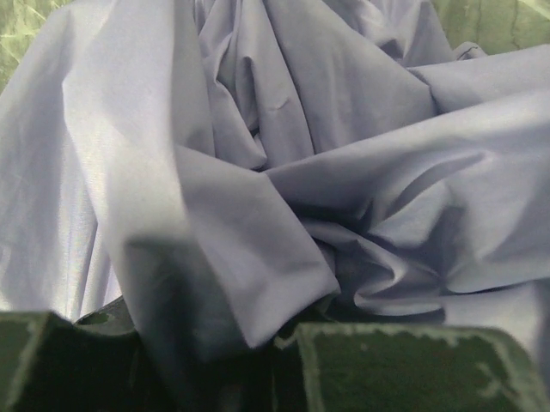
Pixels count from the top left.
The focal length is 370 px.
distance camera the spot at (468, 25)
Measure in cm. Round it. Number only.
15
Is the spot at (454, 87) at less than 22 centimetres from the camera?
Yes.
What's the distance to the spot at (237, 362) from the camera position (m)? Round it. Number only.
0.07
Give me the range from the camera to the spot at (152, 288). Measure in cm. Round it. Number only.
7
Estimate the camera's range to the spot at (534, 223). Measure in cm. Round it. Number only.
12
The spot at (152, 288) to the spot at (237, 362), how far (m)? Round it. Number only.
0.02
